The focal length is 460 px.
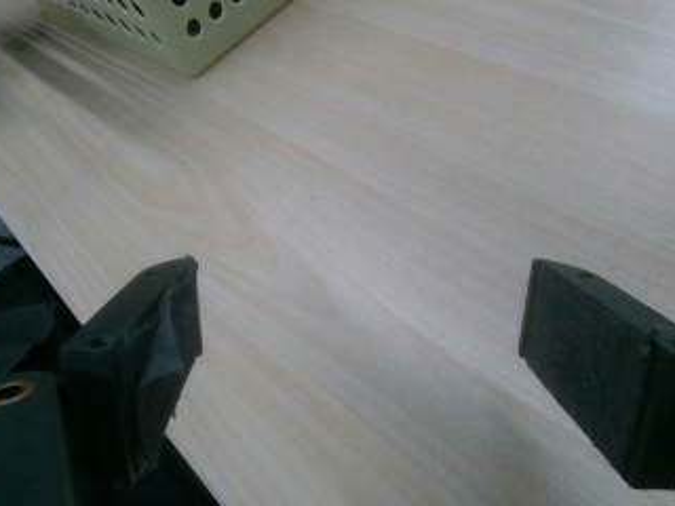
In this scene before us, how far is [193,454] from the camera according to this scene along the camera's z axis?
0.134 m

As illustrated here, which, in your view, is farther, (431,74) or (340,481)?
(431,74)

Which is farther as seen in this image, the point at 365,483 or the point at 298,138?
the point at 298,138

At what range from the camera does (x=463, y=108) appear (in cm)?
18.8

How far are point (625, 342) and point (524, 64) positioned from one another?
15.8 centimetres

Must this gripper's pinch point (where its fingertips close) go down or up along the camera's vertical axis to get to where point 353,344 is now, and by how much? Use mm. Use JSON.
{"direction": "down", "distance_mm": 22}

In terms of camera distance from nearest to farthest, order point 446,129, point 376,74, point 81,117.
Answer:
1. point 446,129
2. point 376,74
3. point 81,117

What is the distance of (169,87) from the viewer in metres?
0.237

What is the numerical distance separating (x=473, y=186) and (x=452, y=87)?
5.4 cm

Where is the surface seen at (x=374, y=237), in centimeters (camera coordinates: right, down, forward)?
(1.3, -0.6, 16.3)

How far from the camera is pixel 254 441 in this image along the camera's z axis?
5.25 inches

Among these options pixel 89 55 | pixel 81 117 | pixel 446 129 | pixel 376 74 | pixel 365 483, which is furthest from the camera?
pixel 89 55

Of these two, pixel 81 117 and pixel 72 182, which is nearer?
pixel 72 182

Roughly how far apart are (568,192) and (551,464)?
8.7 centimetres

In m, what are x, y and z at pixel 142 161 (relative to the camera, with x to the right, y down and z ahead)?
(-0.092, -0.043, 0.211)

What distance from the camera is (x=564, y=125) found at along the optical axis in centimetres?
17.3

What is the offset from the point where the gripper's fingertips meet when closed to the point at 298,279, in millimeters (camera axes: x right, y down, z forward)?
(-18, 3, 47)

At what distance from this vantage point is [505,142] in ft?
0.573

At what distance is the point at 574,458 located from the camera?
4.61 inches

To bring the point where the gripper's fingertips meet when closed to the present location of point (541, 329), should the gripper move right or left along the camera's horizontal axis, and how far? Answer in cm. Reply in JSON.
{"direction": "right", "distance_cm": 3.8}

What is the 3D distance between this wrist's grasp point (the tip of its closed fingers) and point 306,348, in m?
0.043

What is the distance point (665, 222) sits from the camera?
146 mm

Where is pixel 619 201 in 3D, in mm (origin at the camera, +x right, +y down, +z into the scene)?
(91, -17, 153)

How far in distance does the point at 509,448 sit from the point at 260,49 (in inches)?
8.44

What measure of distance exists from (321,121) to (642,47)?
13.1 cm

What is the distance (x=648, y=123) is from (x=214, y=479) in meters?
0.187

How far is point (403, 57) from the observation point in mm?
212
